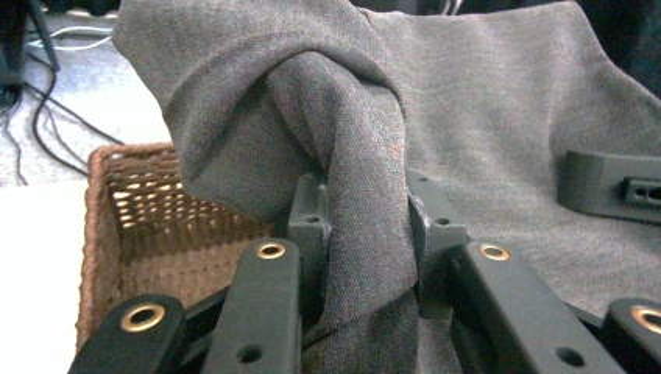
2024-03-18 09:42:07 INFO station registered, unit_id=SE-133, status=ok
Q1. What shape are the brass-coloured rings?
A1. round

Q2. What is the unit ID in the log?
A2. SE-133

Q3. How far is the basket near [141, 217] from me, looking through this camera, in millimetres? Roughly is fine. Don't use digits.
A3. three hundred forty-seven millimetres

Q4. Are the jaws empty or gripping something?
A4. gripping something

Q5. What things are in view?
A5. grey cloth, wicker basket, black gripper, cables

